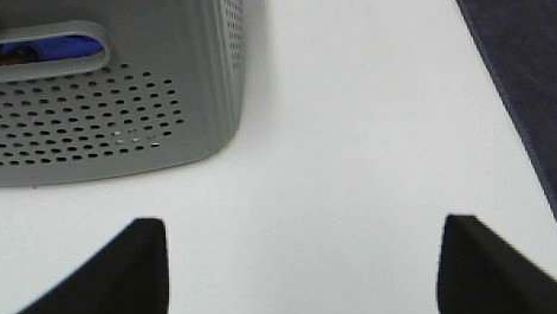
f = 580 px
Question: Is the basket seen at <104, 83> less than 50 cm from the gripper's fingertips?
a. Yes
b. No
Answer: a

